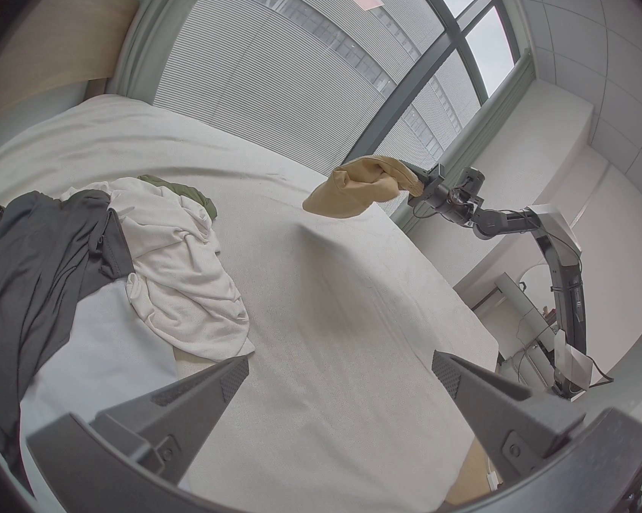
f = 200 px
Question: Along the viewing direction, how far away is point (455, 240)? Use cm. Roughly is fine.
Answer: 174 centimetres.

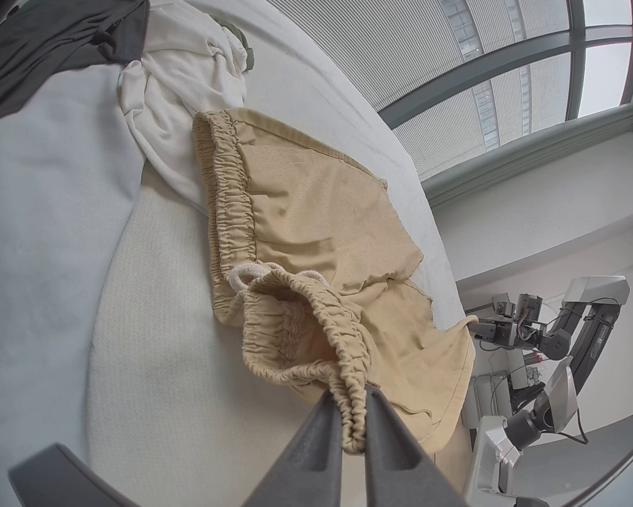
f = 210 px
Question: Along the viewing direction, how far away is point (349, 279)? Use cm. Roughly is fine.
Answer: 23 centimetres.

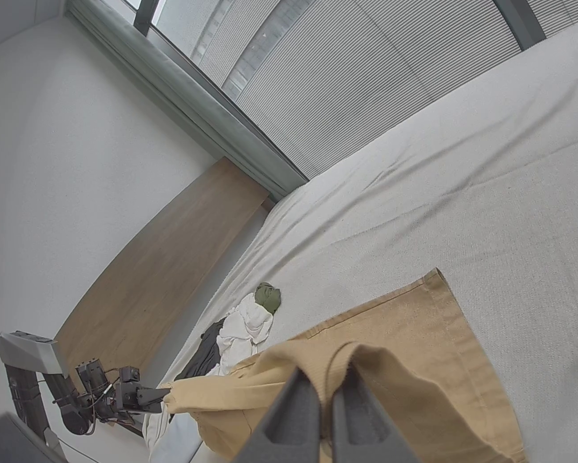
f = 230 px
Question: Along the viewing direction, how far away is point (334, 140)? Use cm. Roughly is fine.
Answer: 121 centimetres.

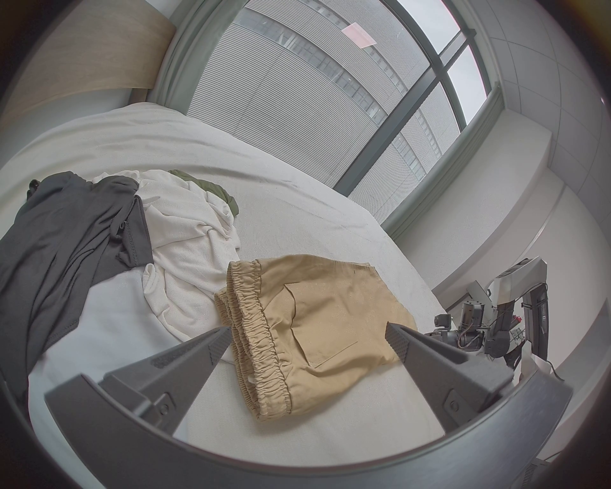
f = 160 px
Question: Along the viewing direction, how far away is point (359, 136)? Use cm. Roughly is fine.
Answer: 121 centimetres.

